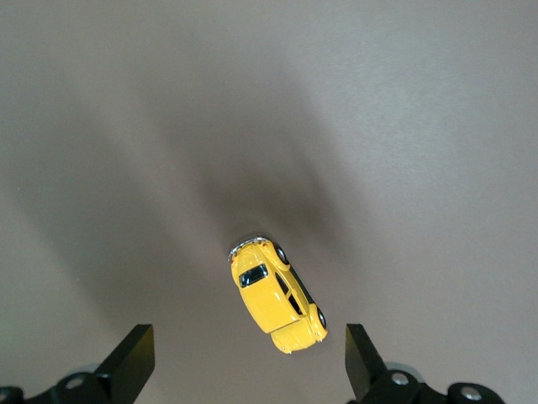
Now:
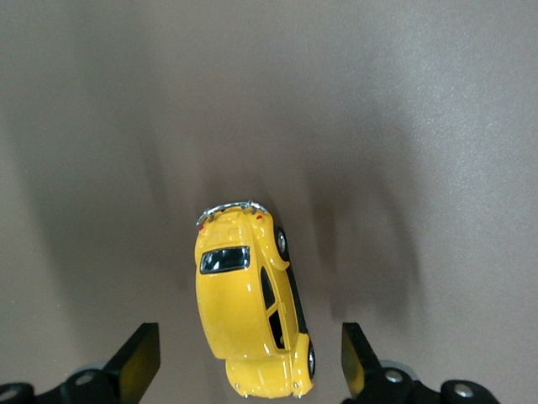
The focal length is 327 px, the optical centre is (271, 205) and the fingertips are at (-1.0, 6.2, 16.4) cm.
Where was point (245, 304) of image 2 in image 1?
[272, 297]
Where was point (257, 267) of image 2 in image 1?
[272, 273]
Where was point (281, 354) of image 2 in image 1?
[301, 318]
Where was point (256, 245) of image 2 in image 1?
[268, 261]
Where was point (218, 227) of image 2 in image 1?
[242, 258]
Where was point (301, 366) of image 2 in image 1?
[316, 322]
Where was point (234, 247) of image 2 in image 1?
[255, 267]
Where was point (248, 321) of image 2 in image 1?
[277, 306]
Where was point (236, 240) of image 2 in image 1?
[255, 262]
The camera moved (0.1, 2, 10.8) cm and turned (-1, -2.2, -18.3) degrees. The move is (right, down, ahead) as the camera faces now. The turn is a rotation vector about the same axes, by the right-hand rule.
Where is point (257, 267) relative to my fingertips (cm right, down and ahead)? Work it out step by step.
In image 1: (272, 273)
Lens distortion: small
With the camera's turn undone = (272, 273) rotated by (1, 2.2, 18.3) degrees = (264, 266)
Disparity in x = 264 - 257 = 7 px, too small to triangulate
Depth by eye ≈ 15.3 cm
Right of the camera = (x - centre x) * depth / focal length = (257 - 271) * 15.3 / 327 = -0.7 cm
Down from the camera = (y - centre y) * depth / focal length = (267 - 205) * 15.3 / 327 = 2.9 cm
From the fingertips = (right, down, depth) - fingertips = (-0.7, 2.9, 15.3) - (-1.0, 6.2, 16.4) = (0.3, -3.3, -1.1) cm
Is that point where the fingertips would close? no
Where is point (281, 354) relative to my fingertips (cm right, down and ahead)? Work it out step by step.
In image 1: (301, 318)
Lens distortion: small
With the camera's turn undone = (301, 318) rotated by (1, 2.2, 18.3) degrees = (277, 318)
Disparity in y = 318 - 354 = -36 px
Pixels from centre = 318 - 205 = 113 px
Depth = (focal length * move down - pixels from centre * move ahead) / disparity = (327 * 2 - 113 * 10.8) / (-36) = (654 - 1220.4) / (-36) = -566.4 / (-36) = 15.7 cm
Right of the camera = (x - centre x) * depth / focal length = (281 - 271) * 15.7 / 327 = 0.5 cm
Down from the camera = (y - centre y) * depth / focal length = (354 - 205) * 15.7 / 327 = 7.2 cm
From the fingertips = (right, down, depth) - fingertips = (0.5, 7.2, 15.7) - (-1.0, 6.2, 16.4) = (1.5, 1.0, -0.7) cm
Is that point where the fingertips would close? yes
